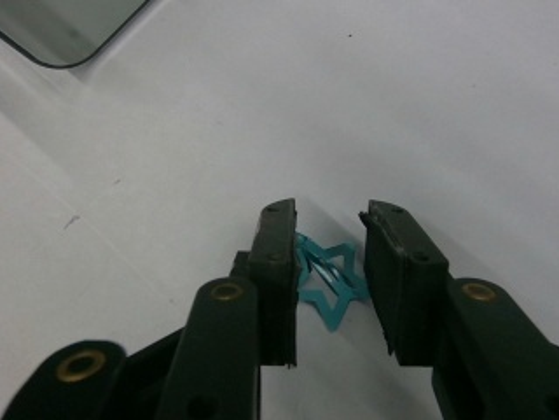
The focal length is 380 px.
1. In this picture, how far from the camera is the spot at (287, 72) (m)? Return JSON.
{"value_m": 0.13}
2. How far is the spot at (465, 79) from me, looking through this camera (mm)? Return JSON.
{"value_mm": 121}
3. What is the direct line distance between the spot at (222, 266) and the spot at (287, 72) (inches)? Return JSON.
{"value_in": 3}
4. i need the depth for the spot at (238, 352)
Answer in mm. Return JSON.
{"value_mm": 57}
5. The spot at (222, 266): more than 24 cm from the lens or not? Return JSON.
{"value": false}
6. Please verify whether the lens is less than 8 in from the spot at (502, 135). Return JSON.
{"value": true}
